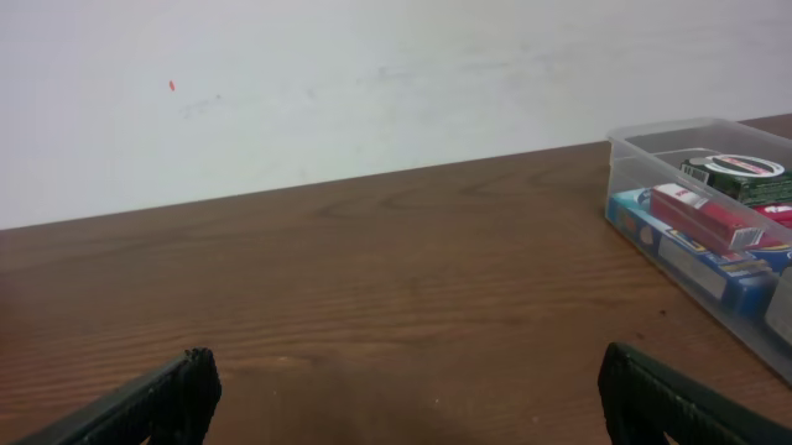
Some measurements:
Tell me how much farther the gripper must advance to line up with the box at (641, 162). Reply in plain English.
=> Approx. 29.1 cm.
How far is the blue printed package from the end of the gripper fingers? Reply in plain English.
=> The fingertips are 33.3 cm from the blue printed package.
Should the hand be moved left or right to match up with the box at (641, 162)? Reply in plain English.
=> Pretty sure it's right.
